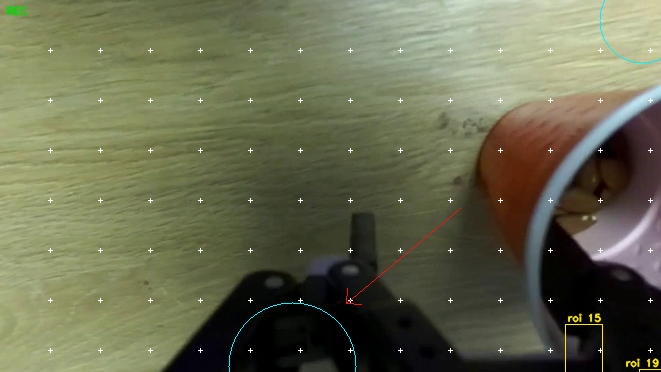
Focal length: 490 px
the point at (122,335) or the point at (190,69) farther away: The point at (122,335).
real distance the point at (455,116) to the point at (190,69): 0.13 m.
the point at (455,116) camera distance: 0.24 m.
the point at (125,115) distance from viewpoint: 0.25 m.
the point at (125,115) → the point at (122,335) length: 0.12 m.
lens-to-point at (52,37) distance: 0.24 m.
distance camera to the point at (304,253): 0.27 m.
